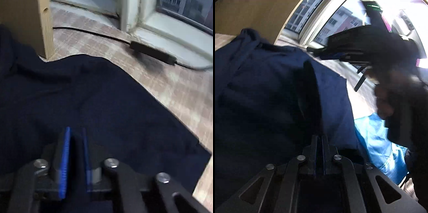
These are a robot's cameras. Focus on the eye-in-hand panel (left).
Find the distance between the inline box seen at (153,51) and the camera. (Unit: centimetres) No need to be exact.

around 24 cm

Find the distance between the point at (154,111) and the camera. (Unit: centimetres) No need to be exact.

around 21 cm

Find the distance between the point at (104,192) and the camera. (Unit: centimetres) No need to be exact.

around 7 cm

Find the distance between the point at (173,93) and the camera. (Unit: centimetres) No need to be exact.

around 22 cm

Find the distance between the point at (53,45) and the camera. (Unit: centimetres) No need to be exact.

around 25 cm

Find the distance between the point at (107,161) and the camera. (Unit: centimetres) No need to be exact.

around 8 cm

